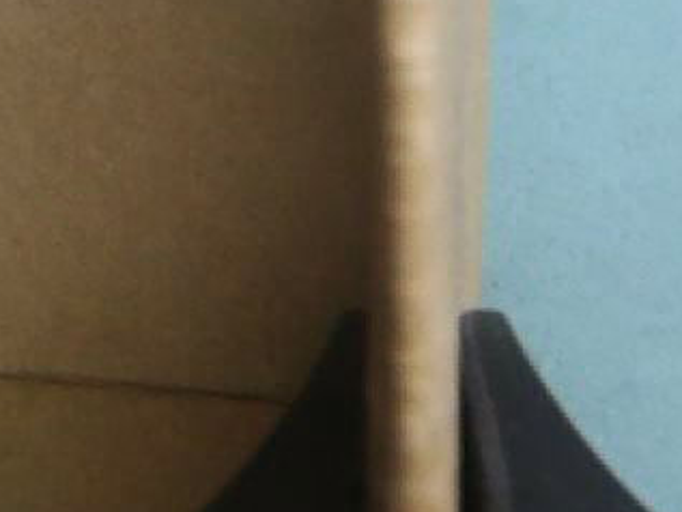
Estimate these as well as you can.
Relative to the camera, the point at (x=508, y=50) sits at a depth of 361 millimeters.
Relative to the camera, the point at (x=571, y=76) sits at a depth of 361 millimeters.
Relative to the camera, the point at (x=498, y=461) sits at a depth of 89 millimeters.
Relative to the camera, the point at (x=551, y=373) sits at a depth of 351 millimeters.
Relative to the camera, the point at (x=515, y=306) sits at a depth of 353 millimeters.
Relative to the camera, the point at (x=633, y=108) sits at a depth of 361 millimeters.
